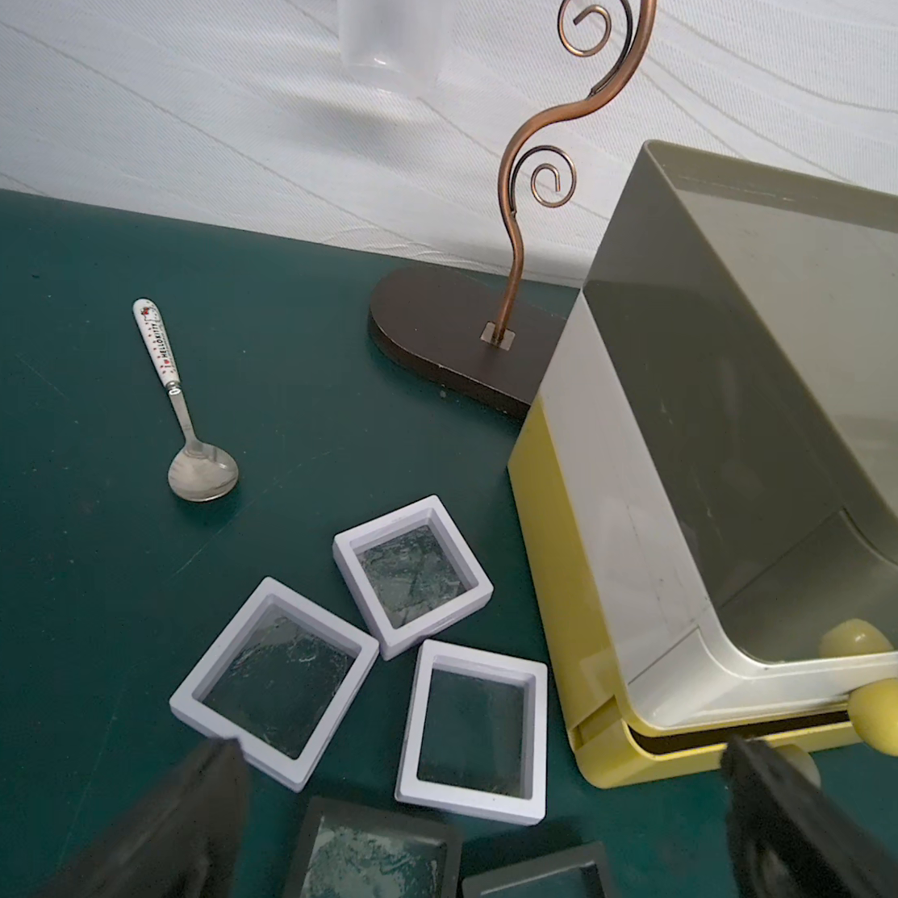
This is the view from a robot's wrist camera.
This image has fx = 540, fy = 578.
Question: hmm, the white box at (x=425, y=513)... left of my hand or right?
Answer: Going by the photo, left.

Question: Estimate how far the spoon at (x=205, y=473) sits to the left or right of the gripper tips.
Answer: Best guess: 160 millimetres to the left.

Question: Suppose you drive the end effector forward by 97 millimetres. Would you still come up short of the white box at (x=425, y=513)? True or false?
Answer: True

